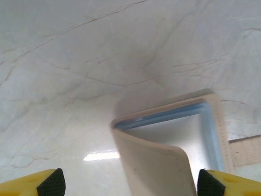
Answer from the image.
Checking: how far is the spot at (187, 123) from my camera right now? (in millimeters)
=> Estimated at 146mm.
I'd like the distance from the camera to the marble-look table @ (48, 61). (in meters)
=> That's 0.144m.
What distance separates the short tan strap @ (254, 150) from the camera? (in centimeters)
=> 14.8cm.
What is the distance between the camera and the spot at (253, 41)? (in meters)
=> Close to 0.135m.
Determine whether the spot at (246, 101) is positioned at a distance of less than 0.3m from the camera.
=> yes
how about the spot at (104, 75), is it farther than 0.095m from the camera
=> yes
